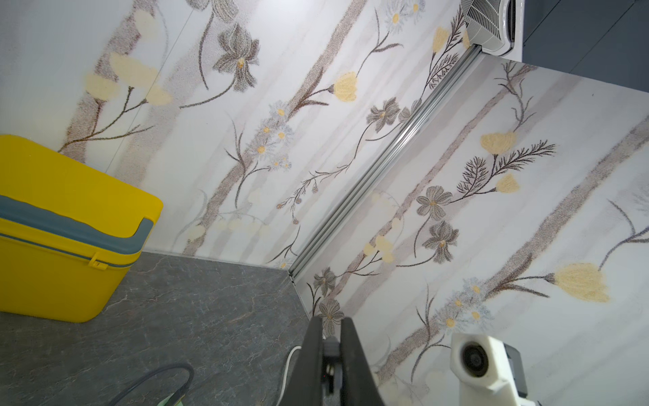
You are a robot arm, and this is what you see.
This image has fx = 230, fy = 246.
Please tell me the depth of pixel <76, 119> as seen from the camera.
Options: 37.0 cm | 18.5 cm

37.0 cm

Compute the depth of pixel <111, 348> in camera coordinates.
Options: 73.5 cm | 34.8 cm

34.8 cm

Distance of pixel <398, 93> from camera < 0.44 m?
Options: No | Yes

No

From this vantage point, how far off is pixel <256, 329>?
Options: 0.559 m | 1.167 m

0.559 m

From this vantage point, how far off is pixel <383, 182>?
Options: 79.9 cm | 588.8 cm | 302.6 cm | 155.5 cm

79.9 cm

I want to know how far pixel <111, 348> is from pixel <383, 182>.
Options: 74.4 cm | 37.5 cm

74.4 cm

